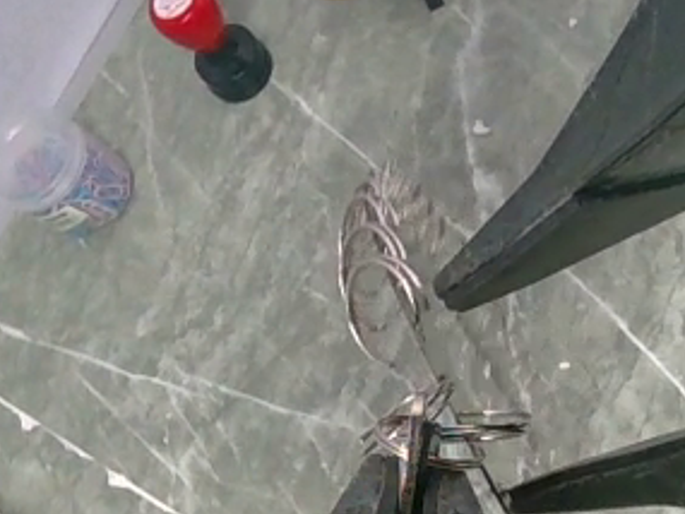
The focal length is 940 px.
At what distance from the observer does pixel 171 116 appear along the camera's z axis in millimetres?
597

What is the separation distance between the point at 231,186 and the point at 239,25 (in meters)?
0.09

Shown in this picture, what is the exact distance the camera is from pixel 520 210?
0.491 feet

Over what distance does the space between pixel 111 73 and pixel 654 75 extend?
1.792 ft

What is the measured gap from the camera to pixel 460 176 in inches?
19.99

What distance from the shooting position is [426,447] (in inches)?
5.36

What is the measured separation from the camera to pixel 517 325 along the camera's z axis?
1.527ft

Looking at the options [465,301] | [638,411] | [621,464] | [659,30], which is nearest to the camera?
[659,30]

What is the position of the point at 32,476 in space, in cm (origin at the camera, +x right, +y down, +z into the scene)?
(-17.4, 12.5, 54.5)

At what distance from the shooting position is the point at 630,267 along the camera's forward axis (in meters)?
0.45

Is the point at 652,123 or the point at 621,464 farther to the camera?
the point at 621,464

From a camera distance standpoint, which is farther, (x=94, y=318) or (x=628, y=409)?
(x=94, y=318)

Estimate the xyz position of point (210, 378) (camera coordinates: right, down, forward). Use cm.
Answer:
(-7.1, 6.7, 52.3)

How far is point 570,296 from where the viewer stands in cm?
46.0

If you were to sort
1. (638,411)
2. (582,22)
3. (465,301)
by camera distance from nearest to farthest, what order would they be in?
(465,301)
(638,411)
(582,22)

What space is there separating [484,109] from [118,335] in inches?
9.55

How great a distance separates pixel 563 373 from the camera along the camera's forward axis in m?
0.45

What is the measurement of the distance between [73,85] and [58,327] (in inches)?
6.46

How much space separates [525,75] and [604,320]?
0.15m

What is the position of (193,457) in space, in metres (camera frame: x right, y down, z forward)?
(-0.079, 0.108, 0.510)

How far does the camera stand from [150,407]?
53.1 cm

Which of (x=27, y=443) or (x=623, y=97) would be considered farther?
(x=27, y=443)

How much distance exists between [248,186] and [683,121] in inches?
17.56
